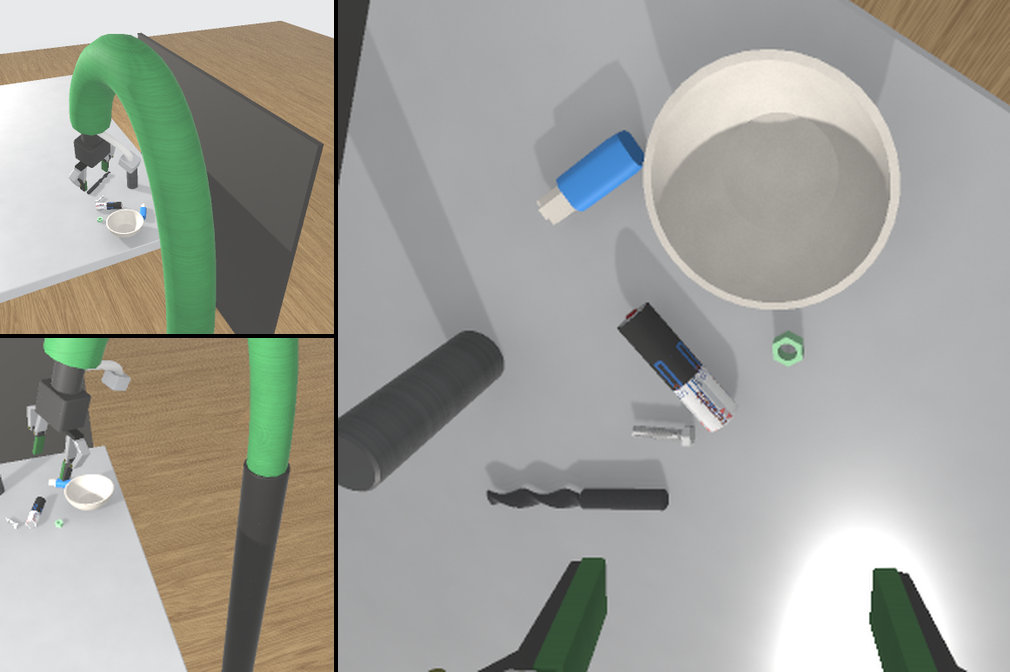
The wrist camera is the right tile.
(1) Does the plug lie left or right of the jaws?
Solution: left
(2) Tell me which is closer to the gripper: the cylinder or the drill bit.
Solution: the cylinder
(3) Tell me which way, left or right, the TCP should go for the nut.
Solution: right
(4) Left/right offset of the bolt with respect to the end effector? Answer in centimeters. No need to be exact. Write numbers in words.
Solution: four centimetres to the left
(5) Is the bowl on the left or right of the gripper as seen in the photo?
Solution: right
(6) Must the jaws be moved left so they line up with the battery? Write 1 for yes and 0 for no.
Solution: 1
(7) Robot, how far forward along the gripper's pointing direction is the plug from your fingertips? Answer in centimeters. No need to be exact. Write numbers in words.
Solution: eleven centimetres
